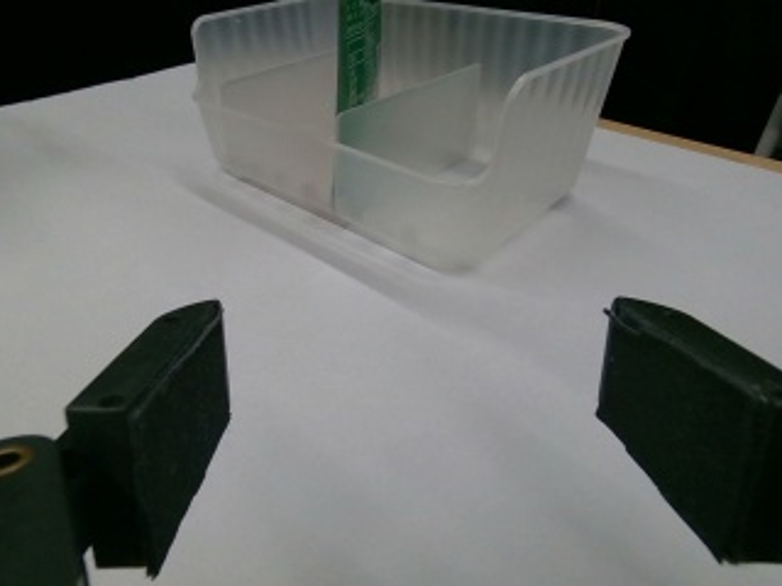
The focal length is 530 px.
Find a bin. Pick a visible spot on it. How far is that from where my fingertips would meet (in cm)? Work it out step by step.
Where the fingertips would meet: at (409, 333), depth ~ 11.2 cm
Bin: at (487, 184), depth ~ 22.6 cm
Ahead = object depth - fingertip depth = 22.6 - 11.2 = 11.4 cm
Right of the fingertips ~ 4.2 cm
Down from the fingertips ~ -5.5 cm
Total distance = sqrt(ahead**2 + right**2 + down**2) = sqrt(11.4**2 + 4.2**2 + (-5.5)**2) = 13.3 cm
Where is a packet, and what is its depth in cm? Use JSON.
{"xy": [358, 50], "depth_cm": 26.9}
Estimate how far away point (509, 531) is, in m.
0.160
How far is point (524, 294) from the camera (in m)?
0.250
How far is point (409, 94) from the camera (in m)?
0.290
